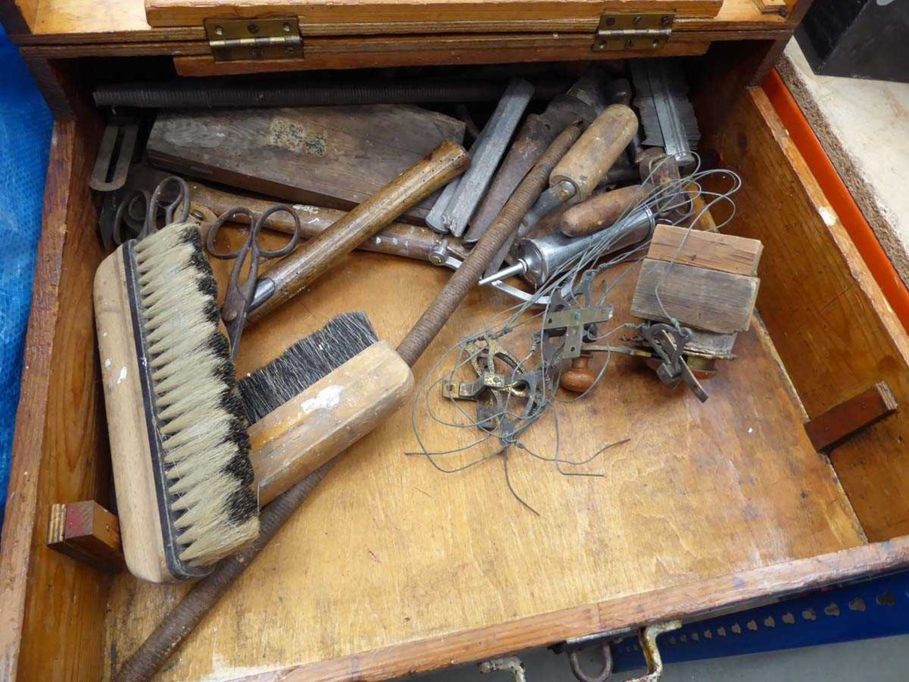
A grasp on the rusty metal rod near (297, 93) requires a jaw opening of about 1.5 cm.
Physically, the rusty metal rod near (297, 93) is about 37.8 cm in length.
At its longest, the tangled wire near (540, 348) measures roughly 31.7 cm.
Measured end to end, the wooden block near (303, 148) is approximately 25.6 cm.
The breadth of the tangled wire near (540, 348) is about 14.1 cm.
